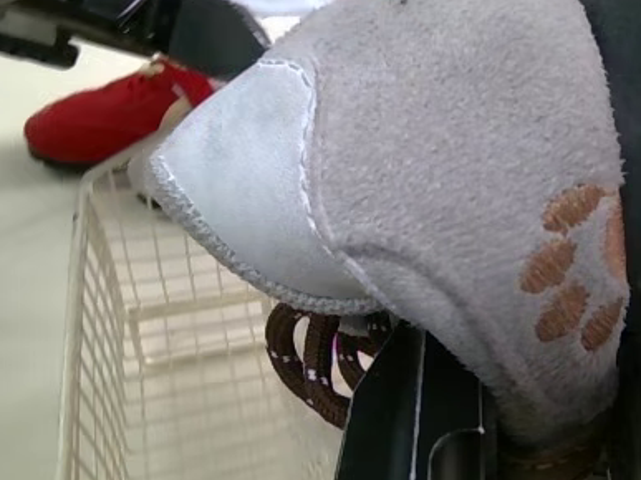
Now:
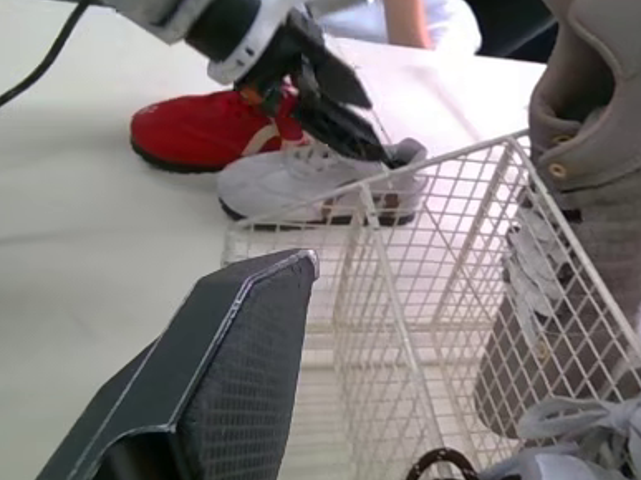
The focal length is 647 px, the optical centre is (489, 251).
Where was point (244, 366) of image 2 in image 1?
on the gripper
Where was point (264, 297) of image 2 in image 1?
on the gripper
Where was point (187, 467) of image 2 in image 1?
on the gripper
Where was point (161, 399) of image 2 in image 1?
on the gripper
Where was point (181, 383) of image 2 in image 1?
on the gripper
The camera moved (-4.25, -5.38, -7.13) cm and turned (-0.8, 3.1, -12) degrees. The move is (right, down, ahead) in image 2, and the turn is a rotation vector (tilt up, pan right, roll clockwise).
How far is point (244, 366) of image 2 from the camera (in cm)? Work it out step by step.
In image 1: it moves with the camera, so can't triangulate
Estimated depth ≈ 7.3 cm
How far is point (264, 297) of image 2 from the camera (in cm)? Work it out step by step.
In image 1: it moves with the camera, so can't triangulate
Estimated depth ≈ 7.9 cm
